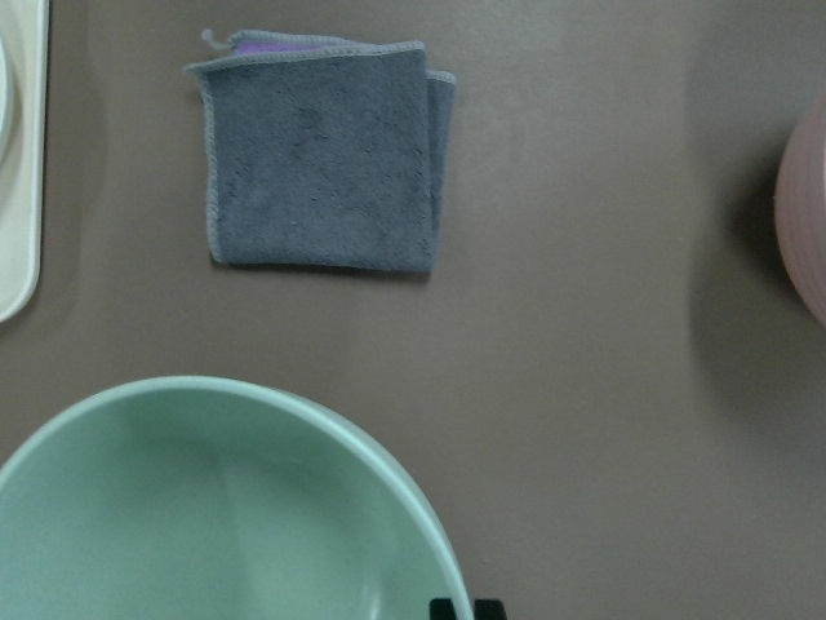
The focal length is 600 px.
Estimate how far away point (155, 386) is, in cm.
17.4
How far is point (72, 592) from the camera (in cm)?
18.2
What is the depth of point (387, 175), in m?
0.315
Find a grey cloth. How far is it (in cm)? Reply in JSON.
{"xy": [324, 155], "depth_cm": 31.7}
